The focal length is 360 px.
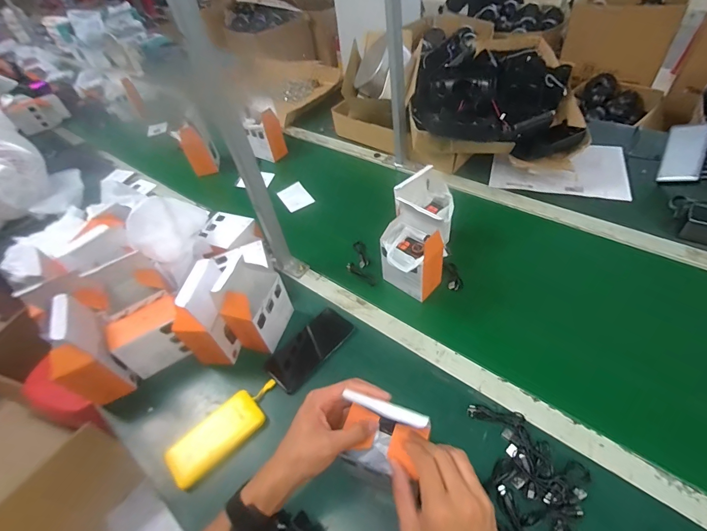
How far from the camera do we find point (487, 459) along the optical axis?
18.94 inches

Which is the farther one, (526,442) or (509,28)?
(509,28)

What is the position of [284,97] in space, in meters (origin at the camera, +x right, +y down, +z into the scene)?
(-0.251, -0.609, 1.293)

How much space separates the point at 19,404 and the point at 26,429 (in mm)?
101

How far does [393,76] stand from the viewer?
78.7 cm

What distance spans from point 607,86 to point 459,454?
209.6 cm

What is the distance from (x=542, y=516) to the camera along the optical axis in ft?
1.420

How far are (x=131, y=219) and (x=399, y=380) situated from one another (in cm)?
53.5

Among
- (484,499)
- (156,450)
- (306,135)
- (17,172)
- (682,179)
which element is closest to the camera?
(484,499)

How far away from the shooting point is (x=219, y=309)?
0.556 meters

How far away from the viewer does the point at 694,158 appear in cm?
73.1

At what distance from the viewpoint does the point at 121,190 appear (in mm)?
883

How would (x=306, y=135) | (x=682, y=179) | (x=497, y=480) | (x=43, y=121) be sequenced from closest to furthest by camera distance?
(x=497, y=480) < (x=682, y=179) < (x=306, y=135) < (x=43, y=121)

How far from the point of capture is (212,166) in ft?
3.388

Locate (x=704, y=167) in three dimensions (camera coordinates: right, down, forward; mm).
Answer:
(707, -198, 719)

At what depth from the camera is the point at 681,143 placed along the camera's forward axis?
0.757 metres

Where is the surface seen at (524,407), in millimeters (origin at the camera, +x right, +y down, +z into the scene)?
(248, 206, 518)

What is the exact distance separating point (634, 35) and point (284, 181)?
207.7cm

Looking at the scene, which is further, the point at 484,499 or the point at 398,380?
the point at 398,380

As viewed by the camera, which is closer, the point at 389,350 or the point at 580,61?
the point at 389,350

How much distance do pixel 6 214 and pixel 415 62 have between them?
3.778 feet

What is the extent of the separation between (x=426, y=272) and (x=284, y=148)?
65.2cm

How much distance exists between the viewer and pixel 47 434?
135.2 cm
